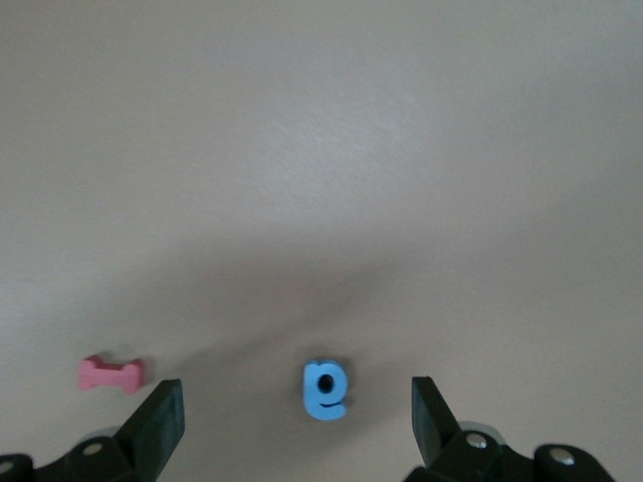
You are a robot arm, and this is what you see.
- the point at (156, 300) z distance from camera: 21 cm
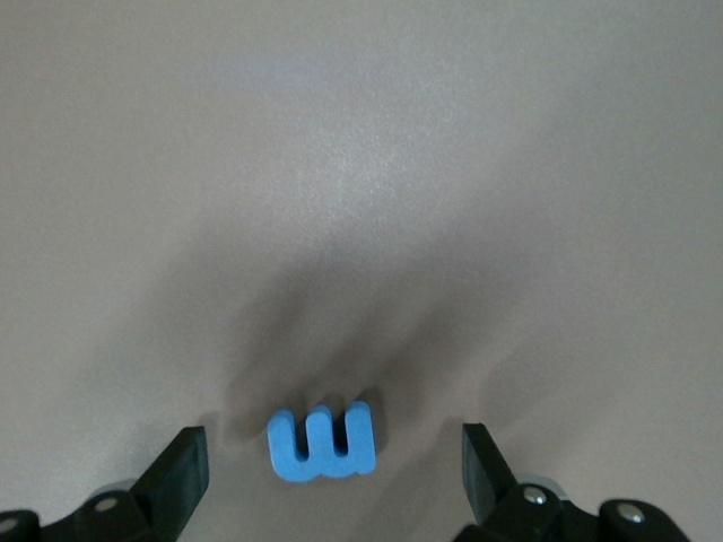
- the point at (412, 503) z distance from camera: 16 cm
